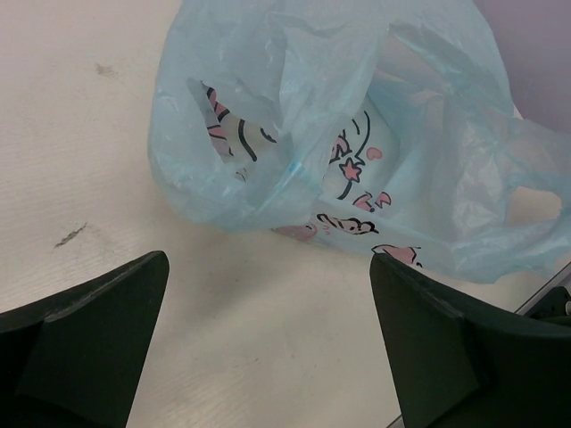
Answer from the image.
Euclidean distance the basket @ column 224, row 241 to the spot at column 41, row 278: not in view
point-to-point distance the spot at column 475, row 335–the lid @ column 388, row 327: no lid in view
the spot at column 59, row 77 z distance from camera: 12.9 in
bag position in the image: column 357, row 134
